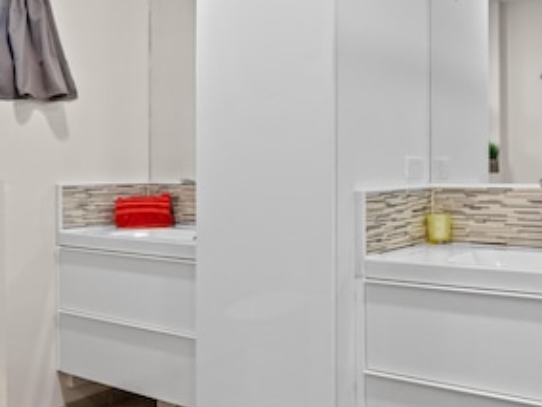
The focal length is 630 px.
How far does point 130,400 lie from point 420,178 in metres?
2.00

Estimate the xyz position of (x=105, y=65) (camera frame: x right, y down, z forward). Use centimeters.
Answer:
(-80, -69, 336)

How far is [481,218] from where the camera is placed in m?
2.30

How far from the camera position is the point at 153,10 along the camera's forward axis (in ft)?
11.5

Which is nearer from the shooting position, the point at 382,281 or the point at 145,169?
the point at 382,281

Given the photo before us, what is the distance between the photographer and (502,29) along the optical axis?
2.29 metres

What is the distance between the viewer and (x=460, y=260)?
2073 mm

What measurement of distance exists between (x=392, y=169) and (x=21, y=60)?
1.74 metres

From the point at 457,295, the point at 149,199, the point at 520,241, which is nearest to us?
the point at 457,295

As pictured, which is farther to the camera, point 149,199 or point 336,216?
point 149,199

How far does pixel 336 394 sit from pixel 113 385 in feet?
4.31

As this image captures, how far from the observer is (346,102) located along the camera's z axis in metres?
1.99

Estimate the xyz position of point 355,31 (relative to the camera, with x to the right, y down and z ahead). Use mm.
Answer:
(279, -556, 2021)

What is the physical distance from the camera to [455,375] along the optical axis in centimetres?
182

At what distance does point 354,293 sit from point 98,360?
4.75 ft

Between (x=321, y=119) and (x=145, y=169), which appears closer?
(x=321, y=119)

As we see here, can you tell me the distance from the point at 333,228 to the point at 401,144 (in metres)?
0.50

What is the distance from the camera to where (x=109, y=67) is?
338 cm

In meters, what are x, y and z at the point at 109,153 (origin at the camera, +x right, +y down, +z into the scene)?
(-0.79, -0.25, 3.40)

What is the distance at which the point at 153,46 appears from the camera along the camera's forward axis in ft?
11.5

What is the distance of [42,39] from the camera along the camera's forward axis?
9.98ft

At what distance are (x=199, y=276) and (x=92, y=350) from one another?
0.92 metres

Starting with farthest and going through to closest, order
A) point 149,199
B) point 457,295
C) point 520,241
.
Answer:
1. point 149,199
2. point 520,241
3. point 457,295
